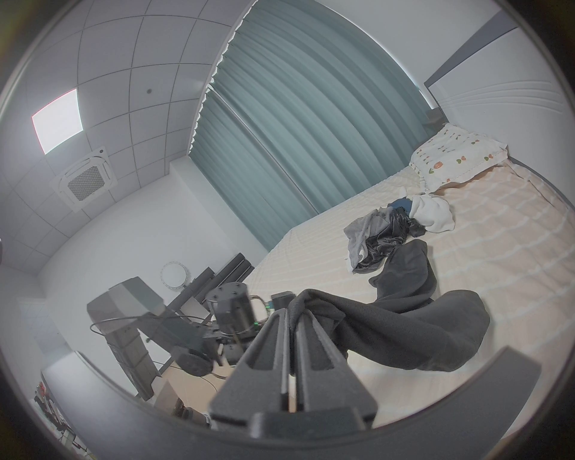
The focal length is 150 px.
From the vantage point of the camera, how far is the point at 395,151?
1.209m

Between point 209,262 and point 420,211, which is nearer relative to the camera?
point 420,211

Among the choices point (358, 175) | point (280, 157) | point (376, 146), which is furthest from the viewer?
point (280, 157)

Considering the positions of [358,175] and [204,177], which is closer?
[358,175]

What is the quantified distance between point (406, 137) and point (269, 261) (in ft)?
5.864

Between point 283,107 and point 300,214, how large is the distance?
1.448 meters

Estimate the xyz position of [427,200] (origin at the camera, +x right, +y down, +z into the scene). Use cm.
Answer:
(47.4, -9.9, 40.8)

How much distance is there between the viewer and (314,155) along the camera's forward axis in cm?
167.1

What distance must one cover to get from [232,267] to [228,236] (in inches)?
24.41

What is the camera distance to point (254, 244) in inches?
127.20

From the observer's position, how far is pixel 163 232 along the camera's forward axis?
2559 millimetres

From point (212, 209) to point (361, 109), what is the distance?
290.9 cm

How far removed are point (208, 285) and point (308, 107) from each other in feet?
9.684

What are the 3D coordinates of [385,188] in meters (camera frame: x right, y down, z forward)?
(0.705, -0.295, 0.976)

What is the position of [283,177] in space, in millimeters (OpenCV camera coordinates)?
(-41, -720, 2060)

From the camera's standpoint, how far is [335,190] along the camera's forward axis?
1.805 m

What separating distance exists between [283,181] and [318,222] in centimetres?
92.6

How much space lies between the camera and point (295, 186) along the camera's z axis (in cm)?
204.9

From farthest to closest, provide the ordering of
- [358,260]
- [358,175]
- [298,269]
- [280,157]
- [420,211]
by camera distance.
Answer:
[280,157] > [358,175] > [298,269] > [358,260] > [420,211]

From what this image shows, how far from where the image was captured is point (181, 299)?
2.114 meters

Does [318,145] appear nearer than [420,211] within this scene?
No

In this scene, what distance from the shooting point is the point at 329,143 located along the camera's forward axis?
1507 mm

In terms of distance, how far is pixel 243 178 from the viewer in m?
2.456
